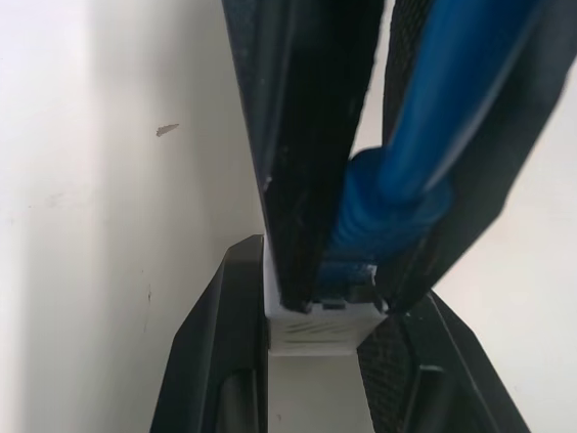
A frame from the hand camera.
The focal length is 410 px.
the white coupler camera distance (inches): 3
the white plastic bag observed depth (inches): not in this picture
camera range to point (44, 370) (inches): 4
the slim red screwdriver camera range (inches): not in view
